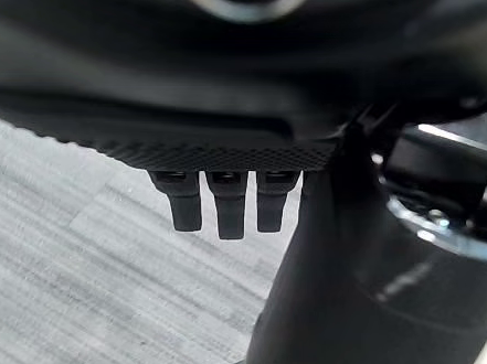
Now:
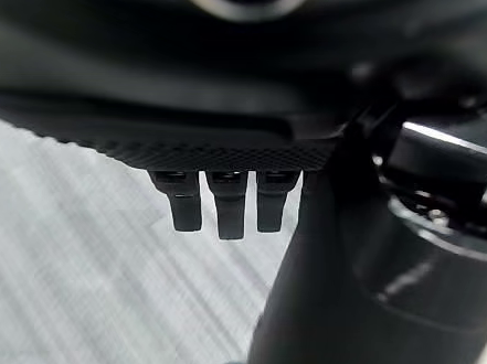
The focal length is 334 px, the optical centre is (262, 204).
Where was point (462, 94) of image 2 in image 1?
on the gripper
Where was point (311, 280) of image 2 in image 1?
on the gripper
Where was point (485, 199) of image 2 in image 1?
on the gripper
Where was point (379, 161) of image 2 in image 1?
on the gripper
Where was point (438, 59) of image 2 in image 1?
on the gripper
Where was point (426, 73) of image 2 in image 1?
on the gripper
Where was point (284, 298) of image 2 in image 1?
on the gripper
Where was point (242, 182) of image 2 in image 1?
on the gripper
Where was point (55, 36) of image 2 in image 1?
on the gripper
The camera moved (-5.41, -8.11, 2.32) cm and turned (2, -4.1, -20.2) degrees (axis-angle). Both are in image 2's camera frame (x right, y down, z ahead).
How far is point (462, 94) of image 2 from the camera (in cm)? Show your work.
Match in image 1: it moves with the camera, so can't triangulate
Estimated depth ≈ 6.4 cm
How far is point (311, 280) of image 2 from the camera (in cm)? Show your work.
Match in image 1: it moves with the camera, so can't triangulate
Estimated depth ≈ 8.3 cm
